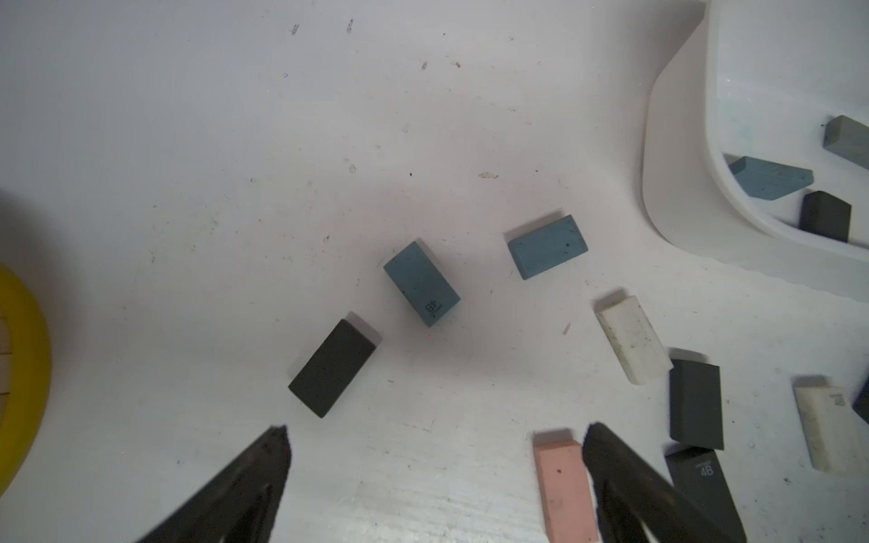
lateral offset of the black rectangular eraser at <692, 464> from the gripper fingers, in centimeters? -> 14.5 centimeters right, more or less.
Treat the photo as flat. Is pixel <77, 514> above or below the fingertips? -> In the photo, pixel <77, 514> is below the fingertips.
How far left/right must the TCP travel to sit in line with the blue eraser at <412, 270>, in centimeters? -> Roughly 1.2 centimeters left.
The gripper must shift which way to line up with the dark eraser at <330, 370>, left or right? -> Left, that's it.
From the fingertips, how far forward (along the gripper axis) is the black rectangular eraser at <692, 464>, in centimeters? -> I'd say 4.2 centimeters.
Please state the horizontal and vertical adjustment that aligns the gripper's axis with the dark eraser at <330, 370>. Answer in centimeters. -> It's 5.7 centimeters left and 3.7 centimeters down in the gripper's frame.
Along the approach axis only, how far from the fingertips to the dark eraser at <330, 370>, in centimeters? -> Around 6.4 centimeters forward.
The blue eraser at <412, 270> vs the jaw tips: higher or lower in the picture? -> The blue eraser at <412, 270> is higher in the picture.
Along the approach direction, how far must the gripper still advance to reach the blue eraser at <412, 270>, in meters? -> Still 0.100 meters.
